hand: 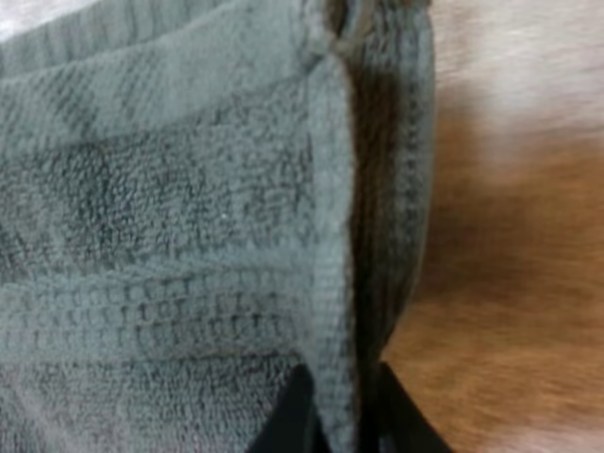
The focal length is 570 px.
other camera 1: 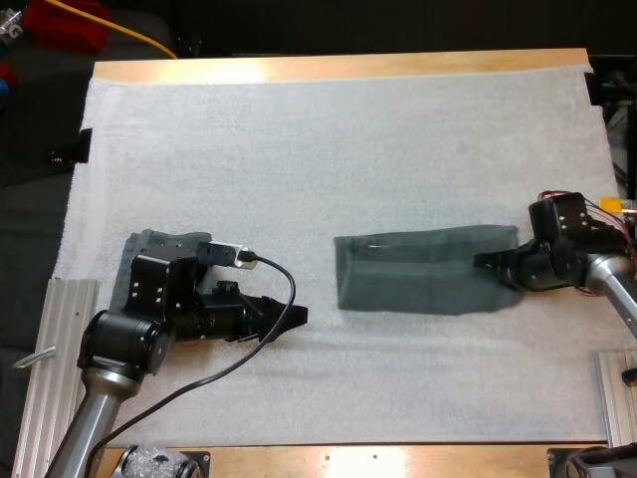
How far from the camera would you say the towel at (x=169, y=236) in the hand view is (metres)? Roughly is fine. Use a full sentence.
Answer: The towel at (x=169, y=236) in the hand view lies at roughly 0.14 m from the camera.
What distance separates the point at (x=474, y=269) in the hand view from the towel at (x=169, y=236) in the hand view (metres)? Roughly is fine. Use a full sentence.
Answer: The real-world distance between the point at (x=474, y=269) in the hand view and the towel at (x=169, y=236) in the hand view is approximately 0.08 m.
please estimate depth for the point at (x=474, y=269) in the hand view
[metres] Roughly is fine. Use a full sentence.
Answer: The distance from the camera to the point at (x=474, y=269) in the hand view is 0.14 m.
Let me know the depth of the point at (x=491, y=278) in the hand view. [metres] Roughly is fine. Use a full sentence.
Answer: The image puts the point at (x=491, y=278) in the hand view at a depth of 0.14 m.
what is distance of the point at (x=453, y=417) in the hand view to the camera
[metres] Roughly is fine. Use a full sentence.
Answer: The camera sees the point at (x=453, y=417) in the hand view at a depth of 0.15 m.
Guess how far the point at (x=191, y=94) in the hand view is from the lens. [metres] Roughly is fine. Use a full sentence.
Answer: From the lens, the point at (x=191, y=94) in the hand view is about 0.13 m away.
